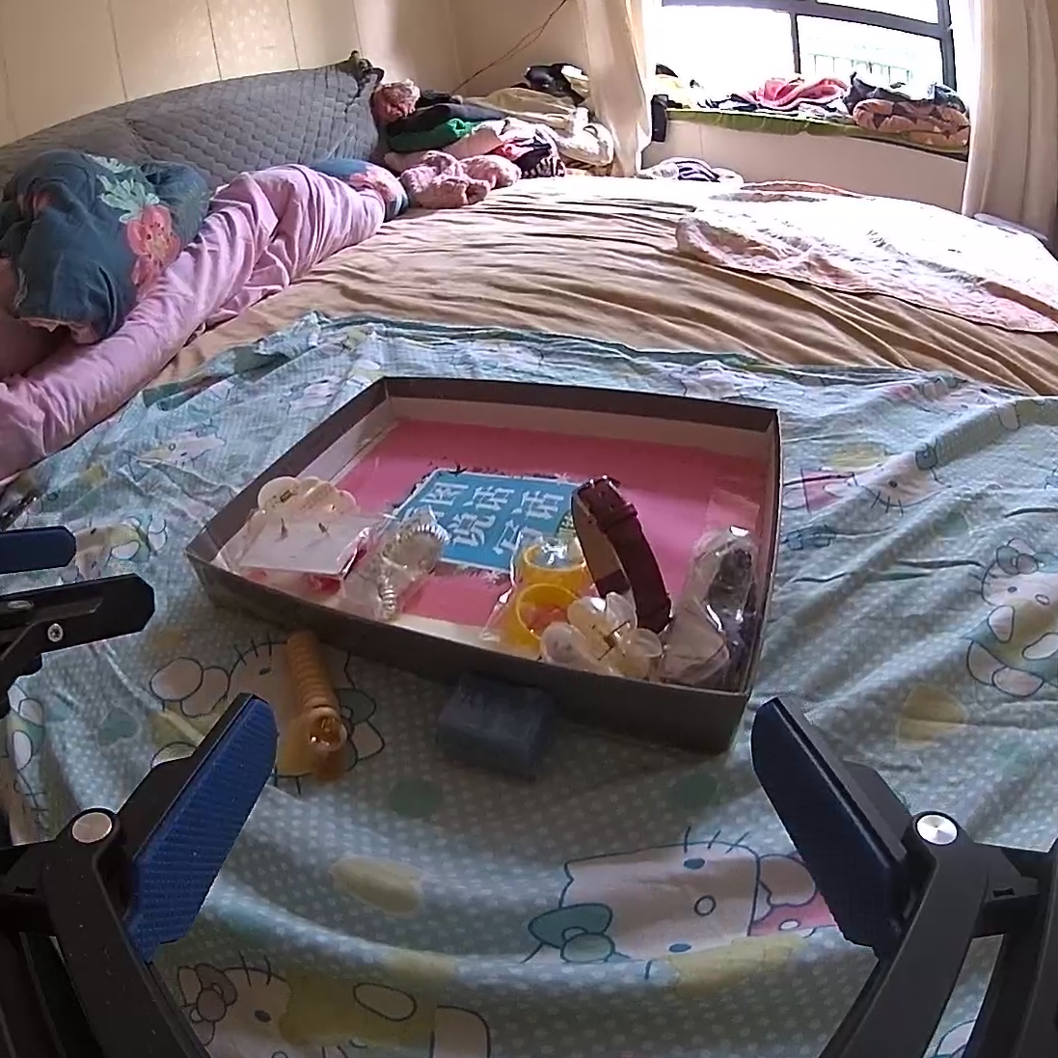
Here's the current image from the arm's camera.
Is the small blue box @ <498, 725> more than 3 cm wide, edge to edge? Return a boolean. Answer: True
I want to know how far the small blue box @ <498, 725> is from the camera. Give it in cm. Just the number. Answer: 22.2
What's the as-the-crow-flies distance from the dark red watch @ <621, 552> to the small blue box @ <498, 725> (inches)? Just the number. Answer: 3.3
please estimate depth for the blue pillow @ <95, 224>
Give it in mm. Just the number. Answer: 504
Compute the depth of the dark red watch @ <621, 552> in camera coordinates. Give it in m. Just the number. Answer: 0.237
